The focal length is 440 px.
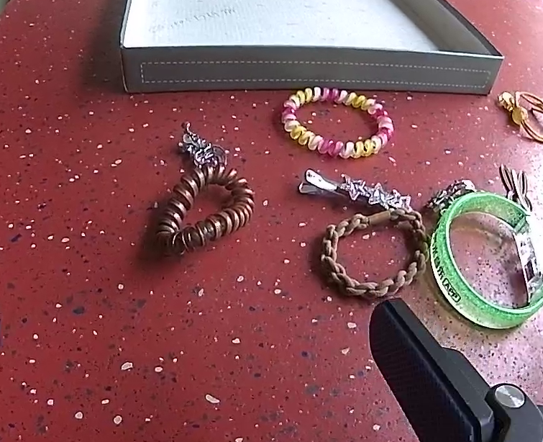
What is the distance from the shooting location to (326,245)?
0.208m

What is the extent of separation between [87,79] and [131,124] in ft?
0.225

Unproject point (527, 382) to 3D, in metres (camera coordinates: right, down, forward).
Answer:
(0.125, 0.078, 0.177)

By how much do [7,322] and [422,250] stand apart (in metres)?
0.198

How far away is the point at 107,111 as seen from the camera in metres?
0.265

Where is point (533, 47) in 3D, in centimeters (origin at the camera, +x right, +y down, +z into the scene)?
(31.3, -18.2, 42.0)

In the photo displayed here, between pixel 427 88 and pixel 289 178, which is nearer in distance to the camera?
pixel 289 178

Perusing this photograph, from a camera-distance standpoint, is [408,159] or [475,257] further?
[408,159]

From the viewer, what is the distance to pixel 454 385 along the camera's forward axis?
0.080m

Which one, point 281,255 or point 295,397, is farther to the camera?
point 281,255

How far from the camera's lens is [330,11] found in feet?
1.265

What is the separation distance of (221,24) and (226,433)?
311 mm

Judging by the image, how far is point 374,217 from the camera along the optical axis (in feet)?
0.730

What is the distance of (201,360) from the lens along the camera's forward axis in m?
0.172

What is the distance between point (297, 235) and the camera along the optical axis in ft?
0.717

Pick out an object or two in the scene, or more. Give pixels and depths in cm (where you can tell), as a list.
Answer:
- brown coil bracelet (201, 217)
- yellow hair tie (530, 115)
- empty grey tray (310, 74): 28.8 cm
- pink-yellow bead bracelet (336, 121)
- star hair clip (357, 189): 23.0 cm
- braided bracelet (375, 255)

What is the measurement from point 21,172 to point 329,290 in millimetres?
181

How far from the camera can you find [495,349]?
0.617 ft
